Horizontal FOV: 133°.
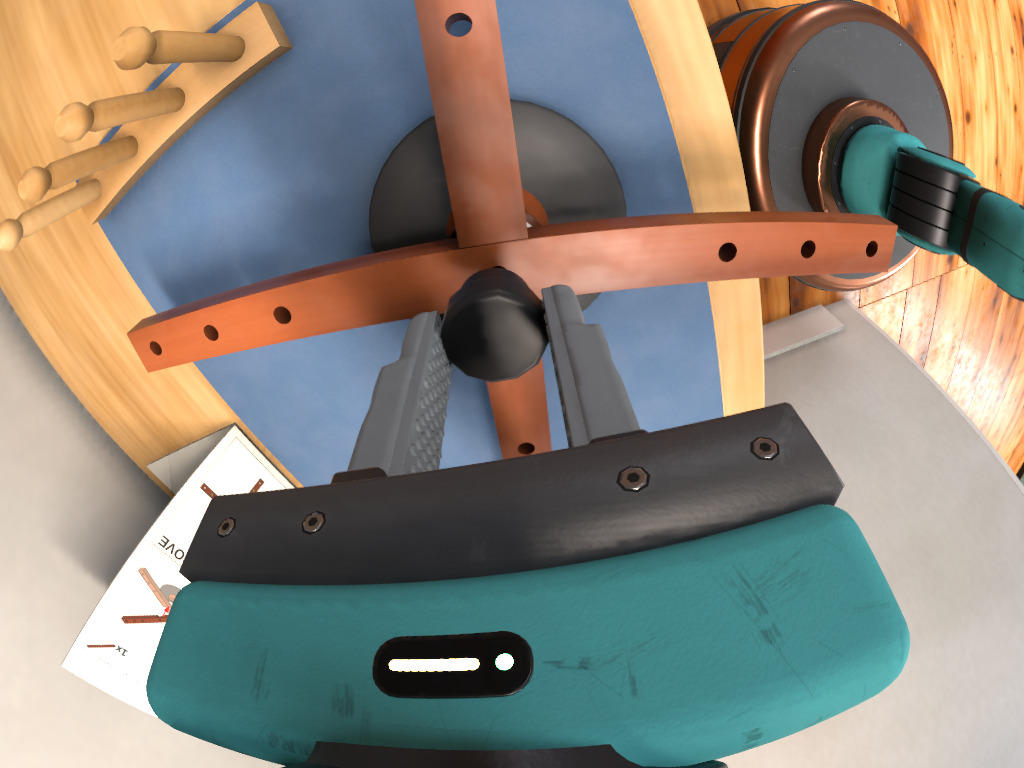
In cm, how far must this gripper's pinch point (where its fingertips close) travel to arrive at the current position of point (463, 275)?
5.2

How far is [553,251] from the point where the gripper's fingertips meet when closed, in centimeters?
5.7

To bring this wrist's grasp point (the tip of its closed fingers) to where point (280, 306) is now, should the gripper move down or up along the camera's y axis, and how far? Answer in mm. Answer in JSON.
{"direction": "up", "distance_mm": 19}

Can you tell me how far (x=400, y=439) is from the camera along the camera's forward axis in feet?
0.319

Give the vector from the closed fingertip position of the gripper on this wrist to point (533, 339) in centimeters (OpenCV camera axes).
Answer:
(1.3, 0.7, -1.0)

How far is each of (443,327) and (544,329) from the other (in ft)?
0.106

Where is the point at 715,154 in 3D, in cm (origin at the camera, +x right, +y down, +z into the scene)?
(13.1, -14.8, 23.7)

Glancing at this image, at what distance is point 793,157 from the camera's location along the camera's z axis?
21.94 inches

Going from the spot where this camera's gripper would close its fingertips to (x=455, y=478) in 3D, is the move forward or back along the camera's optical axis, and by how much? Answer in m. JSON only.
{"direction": "back", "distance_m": 0.084}

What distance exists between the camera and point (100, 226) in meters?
0.221

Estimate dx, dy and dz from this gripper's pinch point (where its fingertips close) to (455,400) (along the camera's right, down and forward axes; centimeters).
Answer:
(-3.7, 3.3, 18.4)

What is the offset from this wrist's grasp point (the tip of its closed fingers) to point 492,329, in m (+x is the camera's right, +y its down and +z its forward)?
(0.000, 0.004, -0.013)

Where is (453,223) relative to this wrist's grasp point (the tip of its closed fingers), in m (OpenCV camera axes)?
(-0.027, -0.069, 0.085)

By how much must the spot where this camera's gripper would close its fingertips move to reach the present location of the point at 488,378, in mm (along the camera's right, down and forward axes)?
(-2, 19, -2)

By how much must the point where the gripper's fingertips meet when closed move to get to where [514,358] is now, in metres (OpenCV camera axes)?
(0.007, 0.013, -0.006)

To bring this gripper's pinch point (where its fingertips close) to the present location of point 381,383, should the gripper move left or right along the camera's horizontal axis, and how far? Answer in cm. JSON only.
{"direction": "left", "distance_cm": 3.0}

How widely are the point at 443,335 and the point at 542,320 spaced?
0.105 feet

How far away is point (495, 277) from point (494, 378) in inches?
1.34

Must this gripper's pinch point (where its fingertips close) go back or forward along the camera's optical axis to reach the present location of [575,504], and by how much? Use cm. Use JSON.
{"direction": "back", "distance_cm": 9.3}

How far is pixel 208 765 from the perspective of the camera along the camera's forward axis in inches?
11.95
